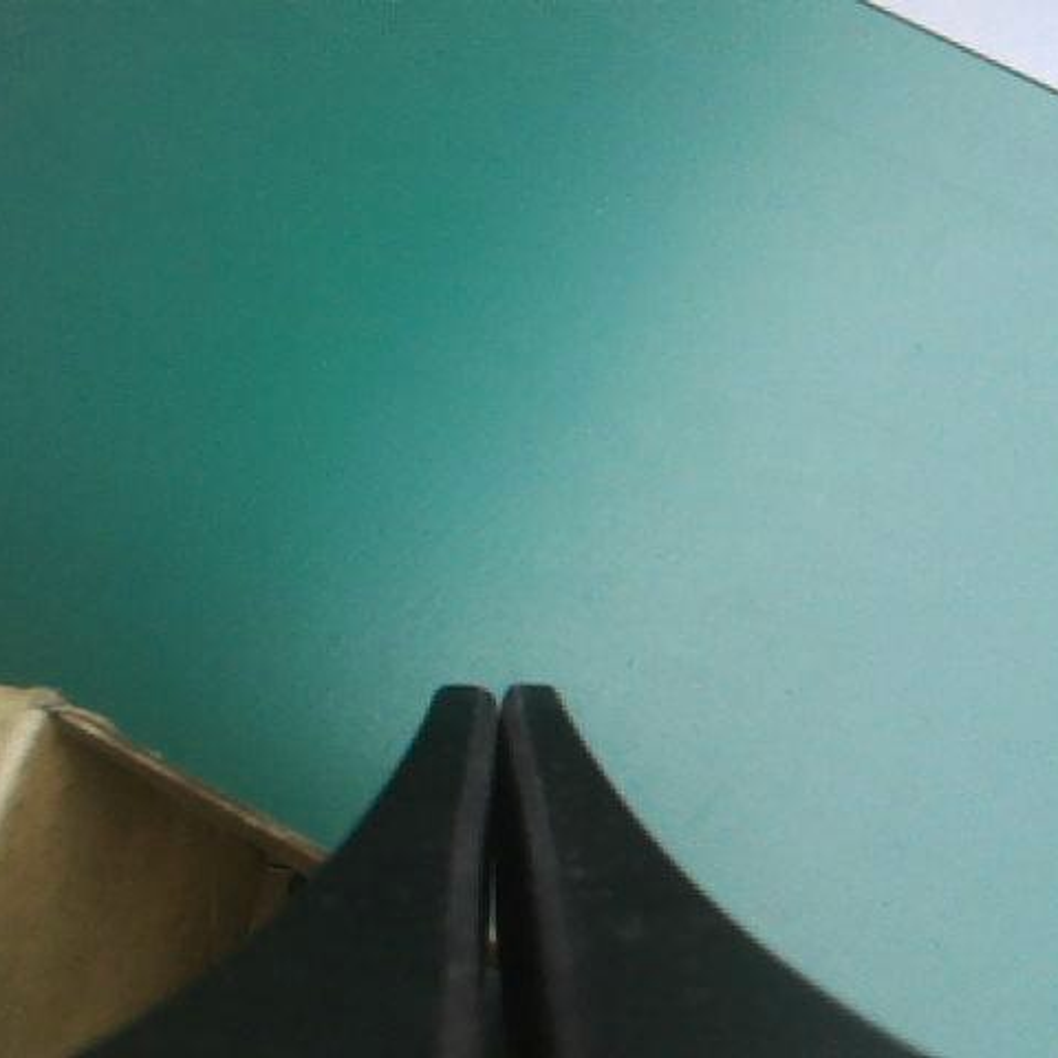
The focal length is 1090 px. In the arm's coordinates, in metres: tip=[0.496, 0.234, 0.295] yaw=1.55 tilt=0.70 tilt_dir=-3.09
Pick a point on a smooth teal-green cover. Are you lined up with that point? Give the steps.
Smooth teal-green cover: at (272, 369)
Going straight down, the gripper lands at: (524, 821)
Error right in the picture ~ -0.082 m
Error up in the picture ~ 0.139 m
Picture right, in the arm's axes = (cos(yaw), sin(yaw)) = (cos(1.55), sin(1.55)) = (0.021, 1.000)
Picture up, in the arm's axes = (-sin(yaw), cos(yaw)) = (-1.000, 0.021)
Move = error right * picture right + error up * picture up = -0.082 * (0.021, 1.000) + 0.139 * (-1.000, 0.021) = (-0.141, -0.079) m
Goal = tip + move = (0.496, 0.234) + (-0.141, -0.079) = (0.355, 0.155) m
Distance to move = sqrt((-0.141)**2 + (-0.079)**2) = 0.162 m
Lined up (within 0.02 m)? 0.162 >= 0.02, so no
